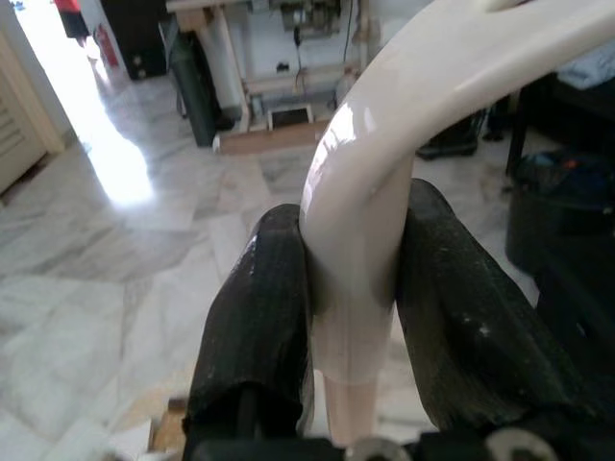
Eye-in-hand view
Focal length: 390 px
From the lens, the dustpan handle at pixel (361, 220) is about 6.5 centimetres away.
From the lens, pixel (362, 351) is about 9.8 centimetres away.
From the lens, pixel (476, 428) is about 7.7 centimetres away.
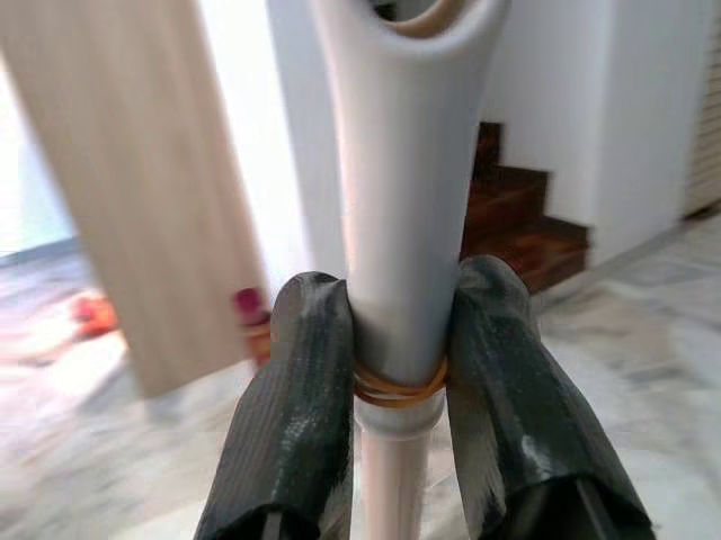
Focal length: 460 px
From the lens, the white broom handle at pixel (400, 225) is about 7.0 centimetres away.
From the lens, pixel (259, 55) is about 88.4 centimetres away.
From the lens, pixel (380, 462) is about 11.3 centimetres away.
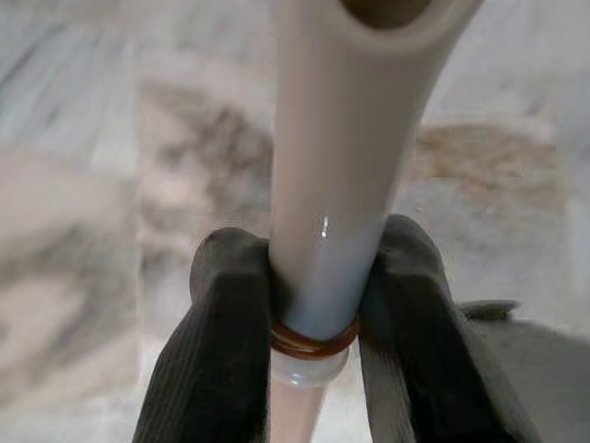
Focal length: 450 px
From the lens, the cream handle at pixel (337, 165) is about 6.5 centimetres away.
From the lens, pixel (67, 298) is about 64.7 centimetres away.
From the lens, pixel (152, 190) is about 65.2 centimetres away.
